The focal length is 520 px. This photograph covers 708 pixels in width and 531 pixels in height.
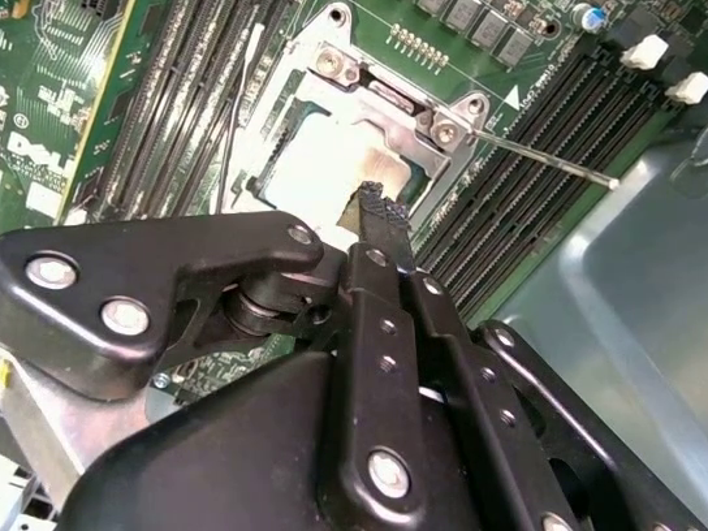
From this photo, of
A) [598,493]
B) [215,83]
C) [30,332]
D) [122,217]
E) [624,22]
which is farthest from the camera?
[122,217]

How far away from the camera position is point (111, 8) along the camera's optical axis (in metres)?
0.16

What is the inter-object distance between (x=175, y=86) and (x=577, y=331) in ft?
0.53

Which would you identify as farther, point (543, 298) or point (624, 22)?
point (543, 298)

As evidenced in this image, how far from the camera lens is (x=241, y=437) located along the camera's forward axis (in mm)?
65

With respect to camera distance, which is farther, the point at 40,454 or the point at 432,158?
the point at 432,158

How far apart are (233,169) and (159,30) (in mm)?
52

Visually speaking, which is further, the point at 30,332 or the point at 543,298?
the point at 543,298

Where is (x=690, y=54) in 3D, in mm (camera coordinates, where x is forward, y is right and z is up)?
(169, 108, 68)

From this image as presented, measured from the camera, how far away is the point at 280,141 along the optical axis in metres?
0.18

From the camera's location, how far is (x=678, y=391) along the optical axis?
14.2cm

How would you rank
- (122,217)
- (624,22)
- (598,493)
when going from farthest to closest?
(122,217)
(624,22)
(598,493)

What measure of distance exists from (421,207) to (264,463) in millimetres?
147

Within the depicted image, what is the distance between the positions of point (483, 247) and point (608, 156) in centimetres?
5.5

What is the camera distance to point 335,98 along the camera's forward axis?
172 millimetres

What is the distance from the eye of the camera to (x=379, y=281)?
11.1 centimetres

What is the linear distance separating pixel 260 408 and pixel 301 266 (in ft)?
0.14

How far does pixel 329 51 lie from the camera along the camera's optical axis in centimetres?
16.6

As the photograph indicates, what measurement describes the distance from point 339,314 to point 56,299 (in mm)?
52

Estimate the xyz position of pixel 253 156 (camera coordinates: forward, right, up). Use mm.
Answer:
(186, -37, 40)

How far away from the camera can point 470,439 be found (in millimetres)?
82

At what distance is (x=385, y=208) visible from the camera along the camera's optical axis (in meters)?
0.16

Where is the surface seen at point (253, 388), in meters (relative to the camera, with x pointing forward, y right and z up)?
(0.075, -0.015, -0.018)
